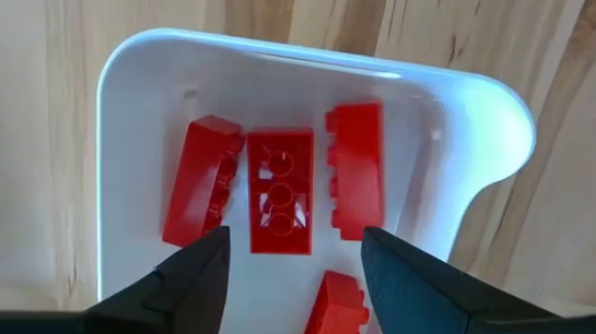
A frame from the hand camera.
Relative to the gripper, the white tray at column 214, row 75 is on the left.
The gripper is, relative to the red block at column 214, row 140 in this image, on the right.
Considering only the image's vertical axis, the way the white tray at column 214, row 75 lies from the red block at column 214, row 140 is up.
